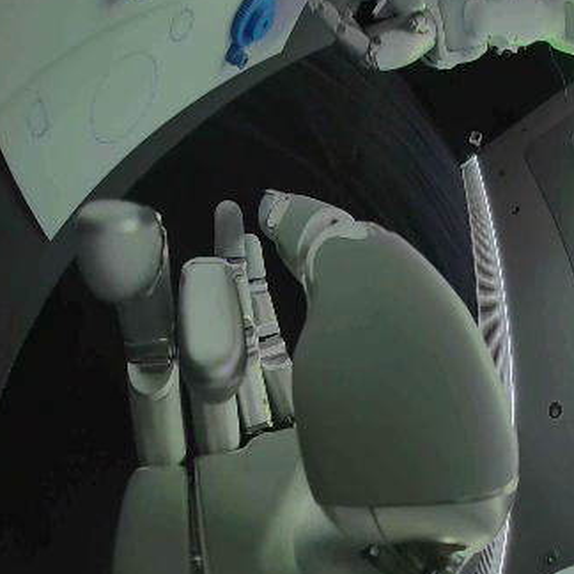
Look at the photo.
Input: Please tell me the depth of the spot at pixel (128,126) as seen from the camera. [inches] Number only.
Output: 7
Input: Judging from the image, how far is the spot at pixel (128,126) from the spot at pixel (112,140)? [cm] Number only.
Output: 2
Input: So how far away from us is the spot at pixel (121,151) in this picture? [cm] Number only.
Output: 17
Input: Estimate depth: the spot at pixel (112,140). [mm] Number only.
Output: 158
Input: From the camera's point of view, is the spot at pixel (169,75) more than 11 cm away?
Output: yes
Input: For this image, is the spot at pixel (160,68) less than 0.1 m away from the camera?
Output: no
